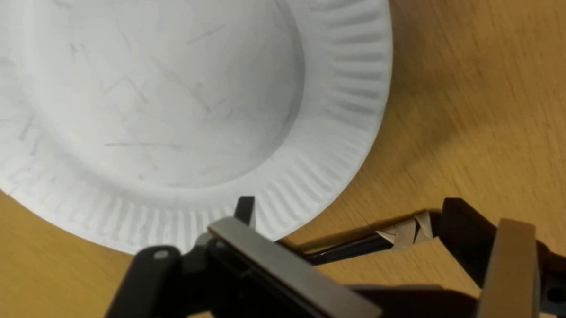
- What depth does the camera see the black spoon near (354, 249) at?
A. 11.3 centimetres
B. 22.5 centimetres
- B
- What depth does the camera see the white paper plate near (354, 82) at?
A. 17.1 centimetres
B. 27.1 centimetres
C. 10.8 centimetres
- A
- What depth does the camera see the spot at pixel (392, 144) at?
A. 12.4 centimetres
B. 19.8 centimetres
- B
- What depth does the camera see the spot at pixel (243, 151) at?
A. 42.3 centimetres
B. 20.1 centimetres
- B
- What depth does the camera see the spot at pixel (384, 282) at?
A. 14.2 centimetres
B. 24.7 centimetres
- B
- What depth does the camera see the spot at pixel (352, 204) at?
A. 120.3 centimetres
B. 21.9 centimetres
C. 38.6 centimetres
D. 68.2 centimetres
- B
